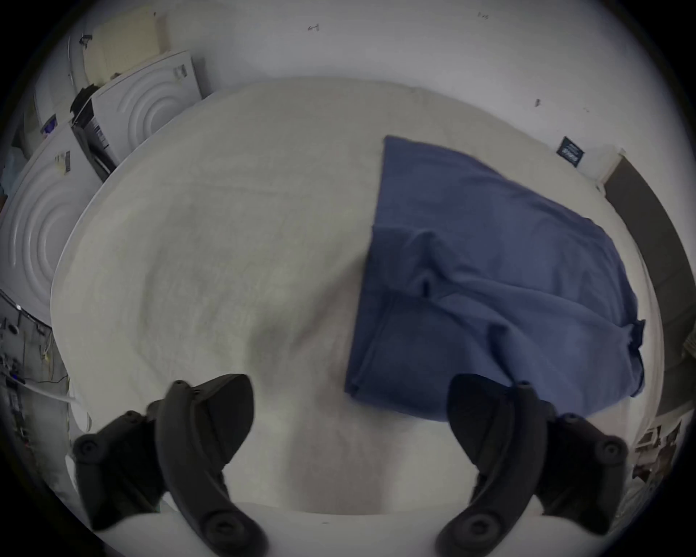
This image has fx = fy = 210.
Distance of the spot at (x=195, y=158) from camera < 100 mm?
no
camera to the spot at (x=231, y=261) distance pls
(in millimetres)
approx. 160 mm
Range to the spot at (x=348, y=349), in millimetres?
approx. 134 mm
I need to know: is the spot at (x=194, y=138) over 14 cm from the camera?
yes
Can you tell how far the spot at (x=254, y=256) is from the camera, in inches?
approx. 6.4 in
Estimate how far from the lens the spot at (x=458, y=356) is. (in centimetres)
approx. 13.3 cm
